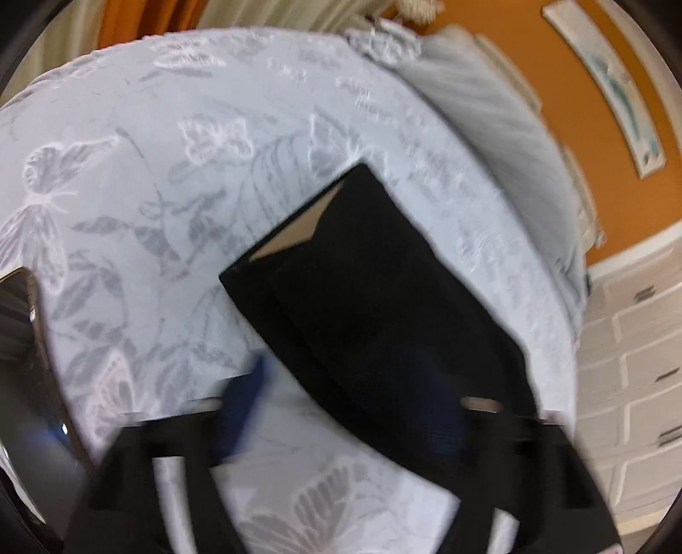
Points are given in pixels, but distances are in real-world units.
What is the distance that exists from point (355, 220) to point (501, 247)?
1.528 feet

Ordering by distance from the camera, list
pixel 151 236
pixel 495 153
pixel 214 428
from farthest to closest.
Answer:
1. pixel 495 153
2. pixel 151 236
3. pixel 214 428

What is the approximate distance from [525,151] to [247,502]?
95.5 cm

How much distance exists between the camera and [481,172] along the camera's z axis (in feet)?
2.144

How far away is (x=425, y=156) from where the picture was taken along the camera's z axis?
1.356 ft

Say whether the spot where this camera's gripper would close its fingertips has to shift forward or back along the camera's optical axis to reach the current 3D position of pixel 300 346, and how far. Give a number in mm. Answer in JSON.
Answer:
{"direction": "forward", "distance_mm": 34}

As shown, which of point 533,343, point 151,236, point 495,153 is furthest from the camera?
point 495,153

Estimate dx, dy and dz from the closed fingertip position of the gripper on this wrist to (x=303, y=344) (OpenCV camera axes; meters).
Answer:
(-0.025, 0.003, 0.035)

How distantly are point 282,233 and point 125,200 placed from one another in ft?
0.390

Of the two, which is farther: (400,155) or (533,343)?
(533,343)

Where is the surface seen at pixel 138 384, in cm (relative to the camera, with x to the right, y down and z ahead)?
(-11.1, 5.3, 10.4)

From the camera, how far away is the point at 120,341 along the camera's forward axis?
10.5 cm

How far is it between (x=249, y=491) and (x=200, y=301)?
121 millimetres

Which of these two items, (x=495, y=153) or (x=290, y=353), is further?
(x=495, y=153)

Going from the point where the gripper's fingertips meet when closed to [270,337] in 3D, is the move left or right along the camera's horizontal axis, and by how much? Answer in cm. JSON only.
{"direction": "left", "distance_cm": 4.5}

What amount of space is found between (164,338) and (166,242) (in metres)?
0.059

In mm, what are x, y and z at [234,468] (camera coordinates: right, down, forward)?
(-64, 107, 118)

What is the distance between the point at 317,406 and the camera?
0.164 metres

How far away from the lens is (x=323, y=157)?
0.247 metres

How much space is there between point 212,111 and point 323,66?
0.282m

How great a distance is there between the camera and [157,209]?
13.8cm

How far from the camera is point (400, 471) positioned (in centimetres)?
18.1

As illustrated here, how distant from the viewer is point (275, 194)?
198 millimetres

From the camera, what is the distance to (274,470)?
13.1 centimetres

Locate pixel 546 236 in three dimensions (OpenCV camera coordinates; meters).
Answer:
(0.749, -0.186, 0.749)

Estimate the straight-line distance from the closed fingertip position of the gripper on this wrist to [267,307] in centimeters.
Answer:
5.9
